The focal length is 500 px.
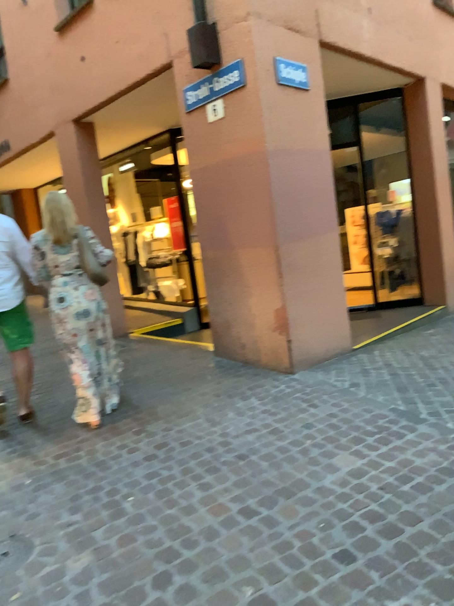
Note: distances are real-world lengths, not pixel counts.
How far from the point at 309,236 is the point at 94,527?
3041mm

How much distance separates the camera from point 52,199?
353 cm

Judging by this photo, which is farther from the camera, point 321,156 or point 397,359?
point 321,156

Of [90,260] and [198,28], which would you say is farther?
[198,28]

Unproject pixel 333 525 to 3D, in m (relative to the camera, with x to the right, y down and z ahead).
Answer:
(0.45, 0.95, 2.10)

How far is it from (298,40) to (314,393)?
3.13 meters

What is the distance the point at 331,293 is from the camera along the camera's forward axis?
477cm

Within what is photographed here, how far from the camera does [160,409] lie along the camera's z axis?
3650 mm

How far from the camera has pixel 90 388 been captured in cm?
350

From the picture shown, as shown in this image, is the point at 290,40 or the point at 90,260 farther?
the point at 290,40

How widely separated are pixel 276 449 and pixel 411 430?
780 millimetres

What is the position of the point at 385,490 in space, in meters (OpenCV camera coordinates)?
(0.73, 0.89, 2.31)

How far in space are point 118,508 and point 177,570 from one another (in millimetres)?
568

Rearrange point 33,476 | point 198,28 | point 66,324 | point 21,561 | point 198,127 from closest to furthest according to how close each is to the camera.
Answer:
point 21,561 → point 33,476 → point 66,324 → point 198,28 → point 198,127

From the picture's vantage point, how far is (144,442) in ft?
10.3

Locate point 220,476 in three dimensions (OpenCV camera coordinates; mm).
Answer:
(-31, 931, 2621)

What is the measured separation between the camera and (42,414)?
378 cm

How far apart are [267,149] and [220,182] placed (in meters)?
0.49

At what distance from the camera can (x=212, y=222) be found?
4.46m

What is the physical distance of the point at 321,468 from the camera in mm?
2568

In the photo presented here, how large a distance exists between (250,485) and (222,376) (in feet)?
5.88

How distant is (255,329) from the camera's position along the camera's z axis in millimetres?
4285

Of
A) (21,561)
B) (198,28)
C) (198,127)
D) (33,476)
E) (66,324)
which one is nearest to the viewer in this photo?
(21,561)
